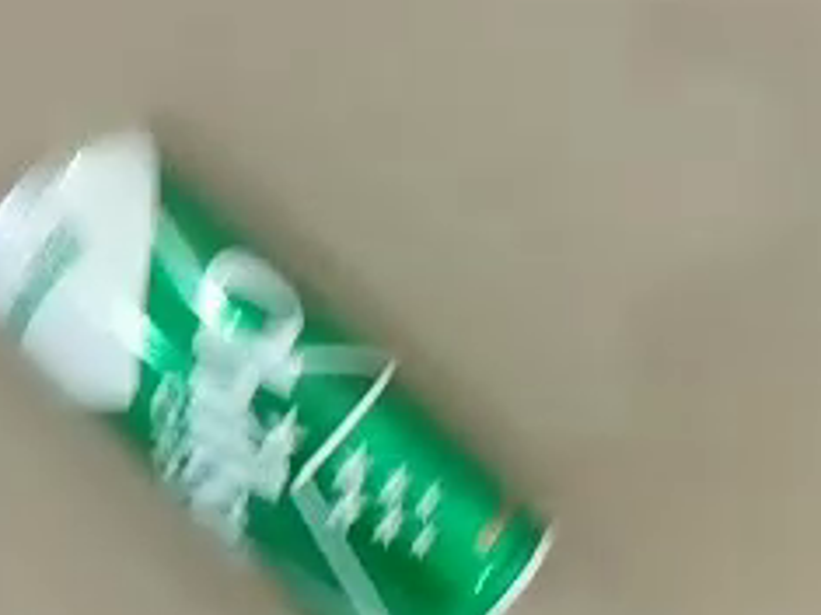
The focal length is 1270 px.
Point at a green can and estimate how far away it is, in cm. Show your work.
Location: (277, 421)
Edges: (176, 492), (333, 318)
Span in the image = √((333 − 176)² + (492 − 318)²) = 234 px
True span ≈ 4.6 cm
Distance from the camera = focal length × true span / span in the image = 1270 × 4.6 / 234 = 25.0 cm
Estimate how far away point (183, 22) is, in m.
0.263
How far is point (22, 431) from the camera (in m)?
0.293
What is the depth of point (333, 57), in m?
0.260
